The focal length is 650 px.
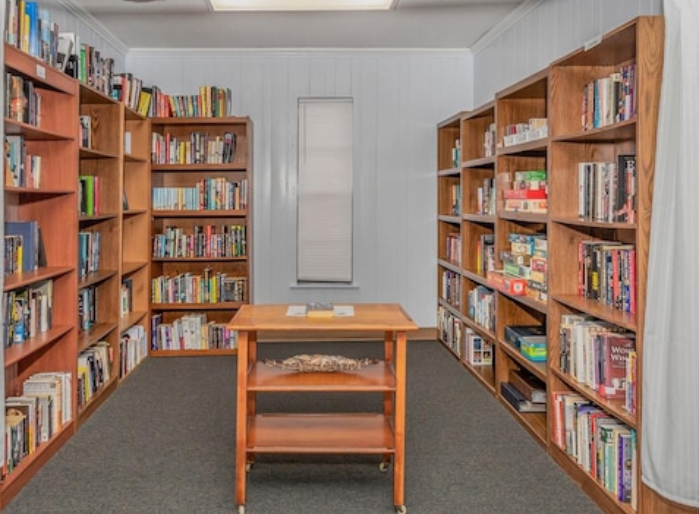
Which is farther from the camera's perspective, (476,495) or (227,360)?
(227,360)

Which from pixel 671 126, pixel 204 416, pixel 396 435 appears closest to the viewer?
pixel 671 126

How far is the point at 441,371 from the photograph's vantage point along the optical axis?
5.00 metres

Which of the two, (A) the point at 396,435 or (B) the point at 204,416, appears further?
(B) the point at 204,416

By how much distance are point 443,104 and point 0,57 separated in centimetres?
430

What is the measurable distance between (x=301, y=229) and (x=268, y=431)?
11.2 ft

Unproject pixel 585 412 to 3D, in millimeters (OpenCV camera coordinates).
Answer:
(1078, 710, 3010)

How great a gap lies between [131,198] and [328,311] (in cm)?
307

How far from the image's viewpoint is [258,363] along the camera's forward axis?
2.98 metres

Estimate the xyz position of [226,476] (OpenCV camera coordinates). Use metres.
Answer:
(-0.58, 1.03, 3.06)

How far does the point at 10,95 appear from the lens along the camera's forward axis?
3001 mm

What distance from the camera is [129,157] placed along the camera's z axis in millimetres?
4929

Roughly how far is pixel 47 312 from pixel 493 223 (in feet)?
10.1

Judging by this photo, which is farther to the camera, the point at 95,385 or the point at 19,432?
the point at 95,385

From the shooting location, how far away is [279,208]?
19.9 feet

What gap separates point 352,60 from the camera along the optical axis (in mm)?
6064

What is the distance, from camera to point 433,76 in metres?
6.12

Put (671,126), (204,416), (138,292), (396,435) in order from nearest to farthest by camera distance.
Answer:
(671,126) < (396,435) < (204,416) < (138,292)

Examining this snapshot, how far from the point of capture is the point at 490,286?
14.3 ft

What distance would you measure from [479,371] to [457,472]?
178 centimetres

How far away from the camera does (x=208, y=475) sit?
10.1ft

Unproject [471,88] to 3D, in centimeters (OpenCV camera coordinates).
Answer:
(114, -158, 614)

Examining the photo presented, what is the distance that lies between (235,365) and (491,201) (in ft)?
7.73
